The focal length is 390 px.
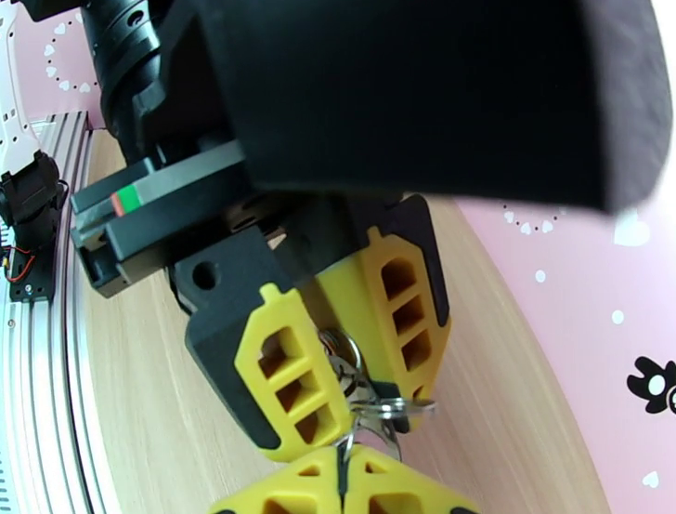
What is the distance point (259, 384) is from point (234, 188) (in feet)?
0.15

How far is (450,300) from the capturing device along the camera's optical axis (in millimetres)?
621

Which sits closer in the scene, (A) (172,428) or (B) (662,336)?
(A) (172,428)

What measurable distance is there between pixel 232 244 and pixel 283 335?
0.02 m

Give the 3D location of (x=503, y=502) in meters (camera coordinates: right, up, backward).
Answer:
(0.233, -0.340, -0.422)

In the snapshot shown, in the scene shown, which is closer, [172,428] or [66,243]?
[172,428]

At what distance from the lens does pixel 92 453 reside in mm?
303

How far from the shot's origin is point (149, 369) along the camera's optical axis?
38.5cm

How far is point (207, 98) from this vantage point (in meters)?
0.08

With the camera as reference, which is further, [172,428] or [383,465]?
[172,428]

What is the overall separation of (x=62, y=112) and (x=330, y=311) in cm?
77.4

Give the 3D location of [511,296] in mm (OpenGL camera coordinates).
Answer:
(329, -74, -686)

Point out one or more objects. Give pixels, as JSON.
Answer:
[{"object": "keyring", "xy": [397, 407]}]

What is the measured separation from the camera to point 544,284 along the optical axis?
0.64 metres

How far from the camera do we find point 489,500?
41.9cm

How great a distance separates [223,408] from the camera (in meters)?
0.39

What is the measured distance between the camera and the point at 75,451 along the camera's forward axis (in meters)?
0.29

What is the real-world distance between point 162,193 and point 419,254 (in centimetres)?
7.0
